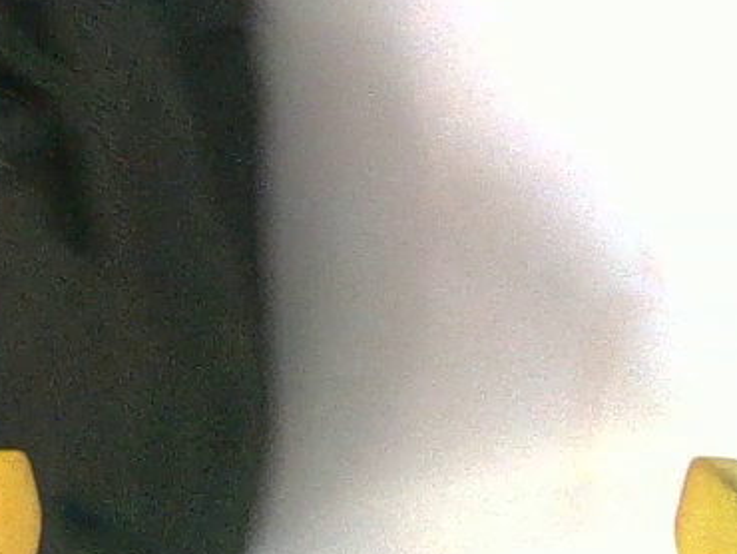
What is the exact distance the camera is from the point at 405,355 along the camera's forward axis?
8.44 inches

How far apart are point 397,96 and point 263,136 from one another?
1.56 inches

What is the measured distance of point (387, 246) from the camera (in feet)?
0.686

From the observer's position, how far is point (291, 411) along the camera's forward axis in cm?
22.9

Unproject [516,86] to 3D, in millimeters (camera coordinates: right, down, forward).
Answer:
(36, -47, 189)

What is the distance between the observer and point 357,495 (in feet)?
0.750

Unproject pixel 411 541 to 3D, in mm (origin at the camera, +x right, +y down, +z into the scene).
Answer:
(12, 74, 226)

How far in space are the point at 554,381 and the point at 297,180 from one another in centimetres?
8.6

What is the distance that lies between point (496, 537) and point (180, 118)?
139mm

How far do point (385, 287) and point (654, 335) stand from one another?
0.068m

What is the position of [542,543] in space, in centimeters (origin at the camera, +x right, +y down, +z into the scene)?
(4.6, 7.0, 21.4)

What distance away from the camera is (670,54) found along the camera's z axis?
0.581 ft

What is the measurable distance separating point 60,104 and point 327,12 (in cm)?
7.2

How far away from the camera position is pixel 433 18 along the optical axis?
192 mm

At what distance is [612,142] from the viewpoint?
0.608ft

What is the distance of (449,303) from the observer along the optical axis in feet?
0.680

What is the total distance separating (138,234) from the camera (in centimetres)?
19.5

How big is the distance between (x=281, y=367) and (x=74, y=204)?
0.241ft
